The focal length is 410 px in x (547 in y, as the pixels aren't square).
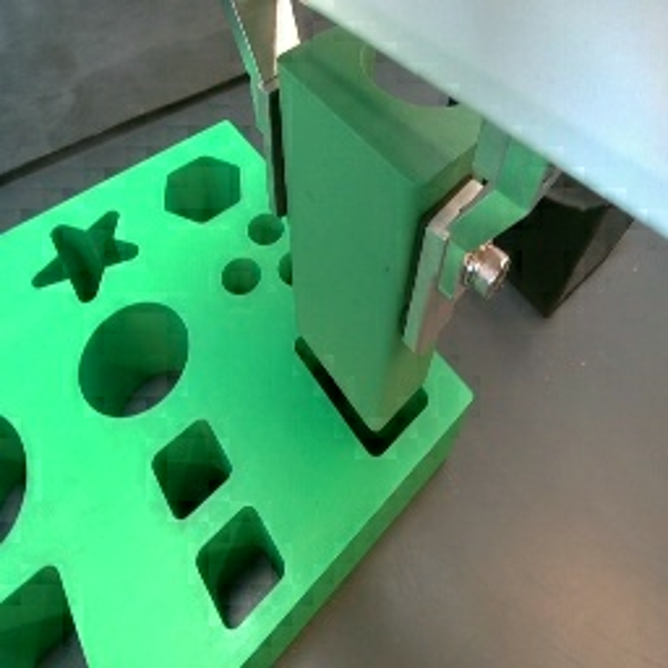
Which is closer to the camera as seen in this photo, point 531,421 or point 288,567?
point 288,567

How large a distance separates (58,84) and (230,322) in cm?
27.3

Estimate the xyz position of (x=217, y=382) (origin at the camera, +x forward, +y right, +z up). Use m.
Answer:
(0.197, -0.052, -0.016)

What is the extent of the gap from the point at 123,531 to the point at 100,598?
0.063 ft

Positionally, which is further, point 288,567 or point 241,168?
point 241,168

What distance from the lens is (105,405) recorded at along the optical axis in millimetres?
222

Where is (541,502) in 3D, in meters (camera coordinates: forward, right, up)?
(0.225, 0.120, -0.069)

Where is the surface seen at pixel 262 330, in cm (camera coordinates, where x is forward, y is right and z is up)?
(21.2, -3.3, 0.3)

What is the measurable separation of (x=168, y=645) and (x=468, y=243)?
14.3 cm

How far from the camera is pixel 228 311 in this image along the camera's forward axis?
217 millimetres

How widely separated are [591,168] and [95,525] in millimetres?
185

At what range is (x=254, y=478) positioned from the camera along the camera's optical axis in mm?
175

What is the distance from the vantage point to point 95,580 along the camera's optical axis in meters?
0.15

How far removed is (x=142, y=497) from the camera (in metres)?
0.17

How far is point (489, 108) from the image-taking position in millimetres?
70

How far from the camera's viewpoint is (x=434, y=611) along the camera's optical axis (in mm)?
198

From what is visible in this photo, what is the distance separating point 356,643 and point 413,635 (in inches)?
1.09

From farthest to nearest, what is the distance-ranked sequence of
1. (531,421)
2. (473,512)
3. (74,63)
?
(74,63), (531,421), (473,512)

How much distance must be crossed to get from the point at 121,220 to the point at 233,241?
71 mm

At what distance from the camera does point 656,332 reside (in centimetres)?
28.4

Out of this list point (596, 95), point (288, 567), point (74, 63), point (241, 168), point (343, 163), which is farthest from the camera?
point (74, 63)

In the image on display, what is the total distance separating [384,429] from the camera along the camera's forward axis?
22.7 cm

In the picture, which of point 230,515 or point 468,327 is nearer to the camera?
point 230,515
